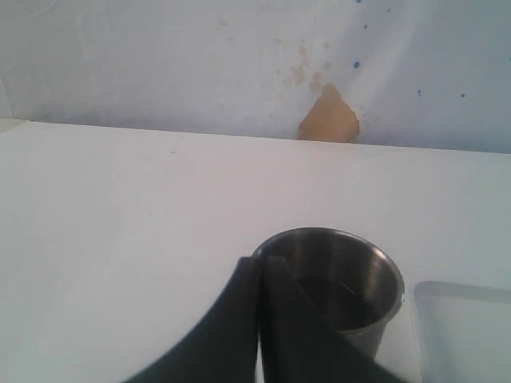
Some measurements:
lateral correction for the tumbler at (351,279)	right
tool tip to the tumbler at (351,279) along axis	123 millimetres
